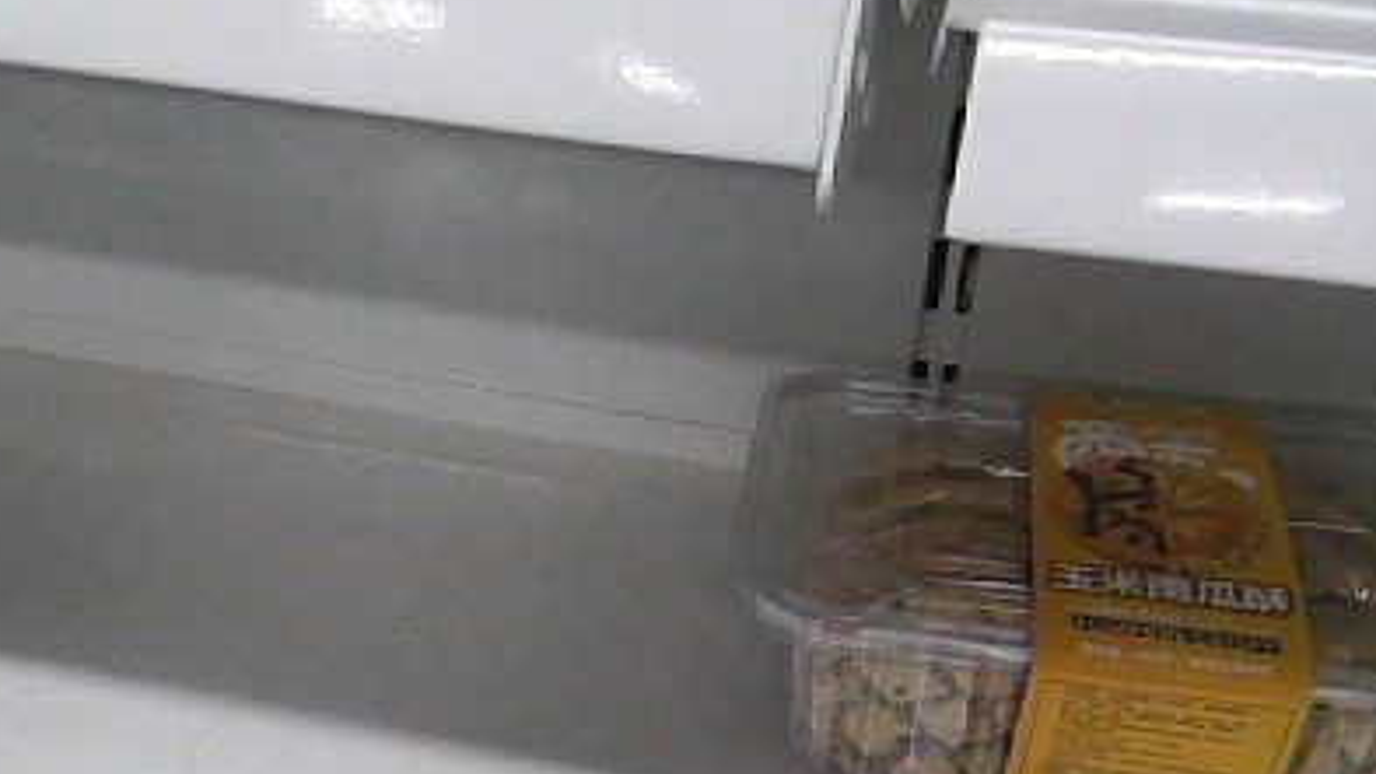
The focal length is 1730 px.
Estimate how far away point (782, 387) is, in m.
0.599
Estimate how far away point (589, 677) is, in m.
0.603
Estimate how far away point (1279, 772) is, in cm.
47.6
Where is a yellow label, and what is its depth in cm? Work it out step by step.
Position in the image: (1171, 684)
Endpoints: (1033, 621), (1312, 649)
Size in pixels = sqrt((1312 - 1033)^2 + (649 - 621)^2) = 280 px
Physical size ≈ 7.3 cm
Distance = focal length * physical size / size in pixels = 1730 * 7.3 / 280 = 45.1 cm
